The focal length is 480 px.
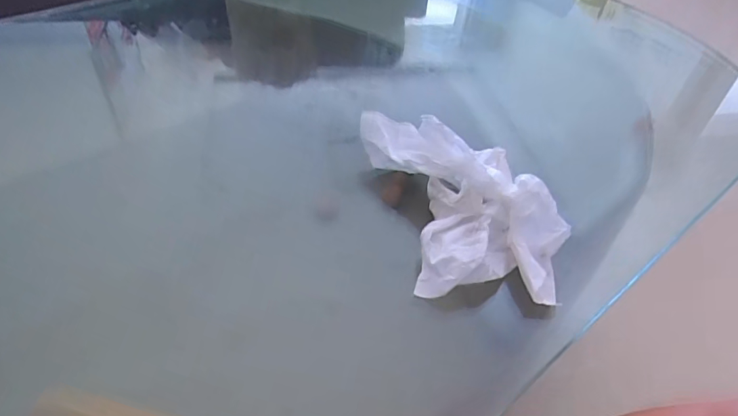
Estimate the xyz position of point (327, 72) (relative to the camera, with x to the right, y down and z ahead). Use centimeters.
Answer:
(-12.8, -41.4, 148.5)

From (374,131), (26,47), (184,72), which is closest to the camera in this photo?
(374,131)

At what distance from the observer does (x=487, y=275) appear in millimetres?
413

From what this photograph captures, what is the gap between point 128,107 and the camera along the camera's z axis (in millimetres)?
1817

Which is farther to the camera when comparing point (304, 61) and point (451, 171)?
point (304, 61)

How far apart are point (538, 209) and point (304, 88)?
1359 millimetres

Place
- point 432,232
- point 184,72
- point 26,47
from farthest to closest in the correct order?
point 184,72 > point 26,47 > point 432,232

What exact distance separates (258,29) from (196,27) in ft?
0.946

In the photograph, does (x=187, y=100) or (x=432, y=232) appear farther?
(x=187, y=100)

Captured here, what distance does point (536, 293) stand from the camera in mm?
412

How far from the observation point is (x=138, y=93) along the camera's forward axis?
1.768 m

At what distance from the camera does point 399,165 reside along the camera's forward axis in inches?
19.80

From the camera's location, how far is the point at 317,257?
1116 mm

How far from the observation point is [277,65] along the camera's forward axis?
4.602 feet

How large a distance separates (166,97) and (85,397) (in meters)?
1.553

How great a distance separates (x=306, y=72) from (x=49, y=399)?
3.952 feet

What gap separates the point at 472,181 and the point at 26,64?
1.448 meters

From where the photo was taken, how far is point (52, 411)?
15.86 inches

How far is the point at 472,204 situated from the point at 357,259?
68.6 centimetres

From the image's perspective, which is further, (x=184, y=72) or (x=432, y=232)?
(x=184, y=72)

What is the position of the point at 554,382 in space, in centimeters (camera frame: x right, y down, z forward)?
(59.3, 55.6, 154.6)

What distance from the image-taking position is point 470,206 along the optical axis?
46.0cm

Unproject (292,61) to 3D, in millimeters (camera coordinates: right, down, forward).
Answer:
(-218, -416, 1375)
